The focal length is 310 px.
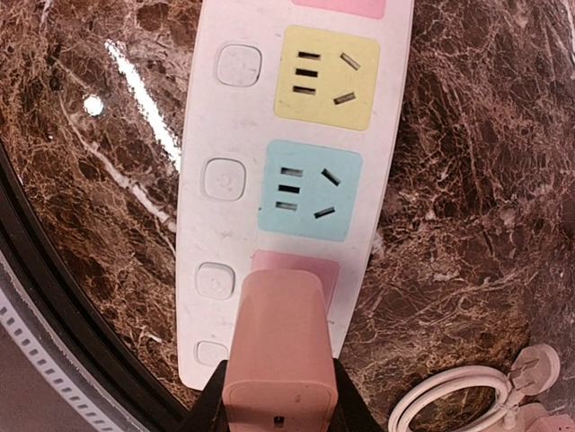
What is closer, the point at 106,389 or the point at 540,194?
the point at 540,194

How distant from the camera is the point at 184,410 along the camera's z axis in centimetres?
19.2

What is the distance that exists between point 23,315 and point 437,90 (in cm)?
31.1

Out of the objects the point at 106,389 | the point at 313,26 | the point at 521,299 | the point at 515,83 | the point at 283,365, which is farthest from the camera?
the point at 106,389

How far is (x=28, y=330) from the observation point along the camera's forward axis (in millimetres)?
180

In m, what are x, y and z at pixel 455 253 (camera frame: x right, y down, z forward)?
(0.095, 0.019, 0.146)

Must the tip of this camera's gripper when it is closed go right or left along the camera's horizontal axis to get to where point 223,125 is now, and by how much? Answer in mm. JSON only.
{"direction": "left", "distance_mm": 20}

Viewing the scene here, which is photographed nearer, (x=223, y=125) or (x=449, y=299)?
(x=223, y=125)

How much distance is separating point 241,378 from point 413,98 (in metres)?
0.130

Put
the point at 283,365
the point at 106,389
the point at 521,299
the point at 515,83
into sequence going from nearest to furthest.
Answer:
the point at 283,365 → the point at 515,83 → the point at 521,299 → the point at 106,389

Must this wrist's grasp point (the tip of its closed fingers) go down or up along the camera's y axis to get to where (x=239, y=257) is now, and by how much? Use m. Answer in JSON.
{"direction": "up", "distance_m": 0.036}

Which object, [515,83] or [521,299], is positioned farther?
[521,299]

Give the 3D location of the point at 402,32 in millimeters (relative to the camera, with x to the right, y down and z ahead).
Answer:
(44, -66, 91)

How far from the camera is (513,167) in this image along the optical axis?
0.130m

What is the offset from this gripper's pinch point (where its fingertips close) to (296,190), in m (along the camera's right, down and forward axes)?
(0.006, -0.062, 0.017)

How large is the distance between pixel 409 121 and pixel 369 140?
4.1 cm

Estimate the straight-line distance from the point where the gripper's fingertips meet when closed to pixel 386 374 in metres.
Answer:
0.115

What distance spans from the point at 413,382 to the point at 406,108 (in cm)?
17.1

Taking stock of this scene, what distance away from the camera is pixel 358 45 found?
94mm

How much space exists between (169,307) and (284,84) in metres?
0.133

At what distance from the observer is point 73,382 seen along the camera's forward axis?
0.192 metres

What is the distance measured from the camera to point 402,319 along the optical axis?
15.9 centimetres

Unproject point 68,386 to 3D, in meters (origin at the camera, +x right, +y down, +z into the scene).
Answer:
(-0.182, 0.146, 0.195)

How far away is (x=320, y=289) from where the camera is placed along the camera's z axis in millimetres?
94

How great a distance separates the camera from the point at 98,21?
11.8 centimetres

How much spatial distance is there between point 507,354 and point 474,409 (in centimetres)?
6.3

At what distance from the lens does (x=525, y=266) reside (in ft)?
0.481
